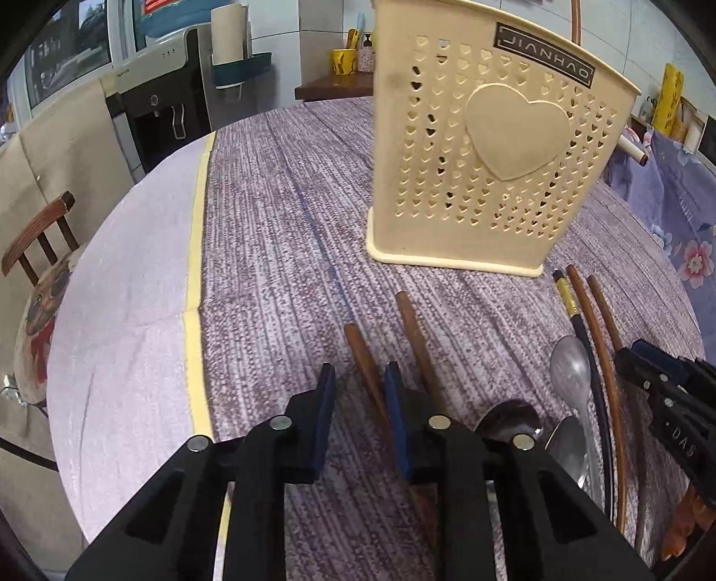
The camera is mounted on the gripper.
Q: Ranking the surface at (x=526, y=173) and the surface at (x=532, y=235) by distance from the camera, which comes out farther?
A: the surface at (x=532, y=235)
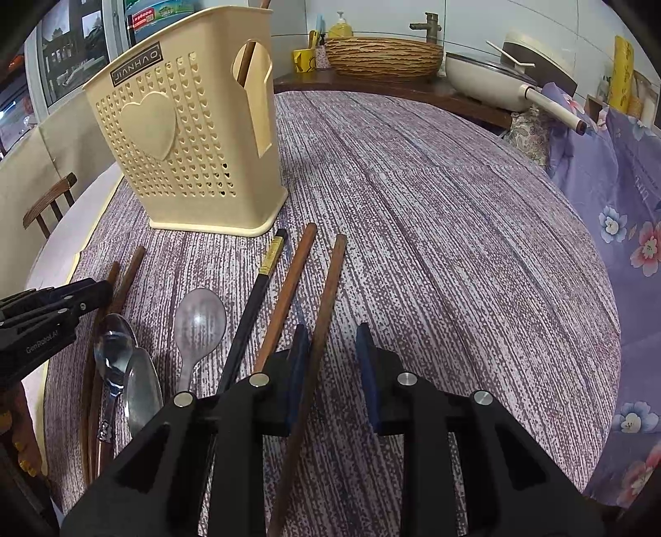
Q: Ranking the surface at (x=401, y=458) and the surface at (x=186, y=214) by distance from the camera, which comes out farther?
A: the surface at (x=186, y=214)
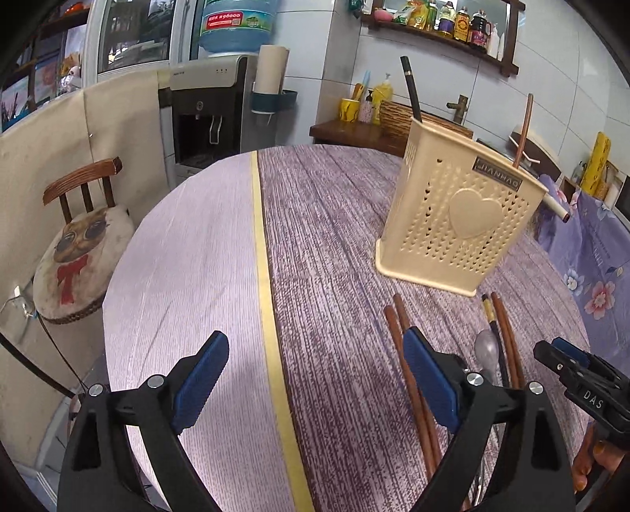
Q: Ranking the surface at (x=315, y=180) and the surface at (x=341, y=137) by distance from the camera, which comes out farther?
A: the surface at (x=341, y=137)
